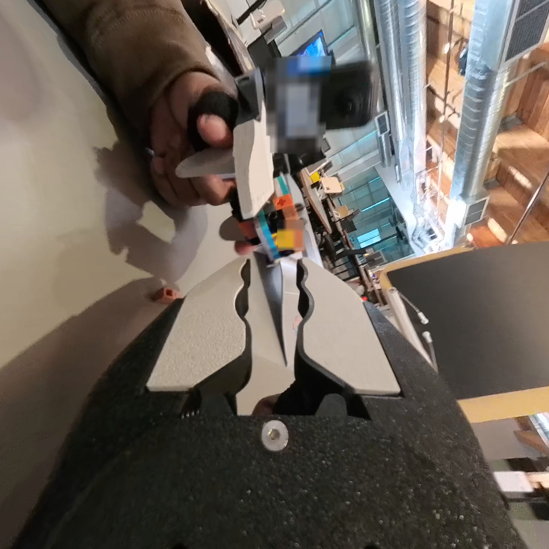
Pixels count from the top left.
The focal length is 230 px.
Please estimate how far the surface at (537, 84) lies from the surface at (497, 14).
roughly 1.586 m
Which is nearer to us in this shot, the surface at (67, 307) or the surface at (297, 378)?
the surface at (297, 378)
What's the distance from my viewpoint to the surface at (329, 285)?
roughly 0.104 m
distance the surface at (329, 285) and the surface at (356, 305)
roughly 0.015 m
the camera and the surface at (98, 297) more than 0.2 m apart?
no
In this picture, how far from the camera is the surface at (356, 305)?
roughly 0.093 m
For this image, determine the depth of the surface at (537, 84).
roughly 2.703 m
